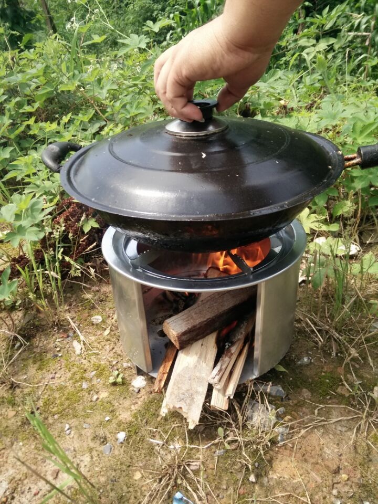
Grasp planning: width of the wood chunk at pixel x=190, y=379? A rough figure will do. Don't use digits.
Five centimetres
Tell me how wide the stainless steel stove at pixel x=189, y=277 is. A rough figure will do. Don't use digits.
Twenty-four centimetres
Give me a length estimate for the pot lid rim. A rough figure will do. Don't use digits.
Twenty-nine centimetres
What is the longest measurement of the black pot lid? A rough figure will do. Don't use digits.
Thirty-one centimetres
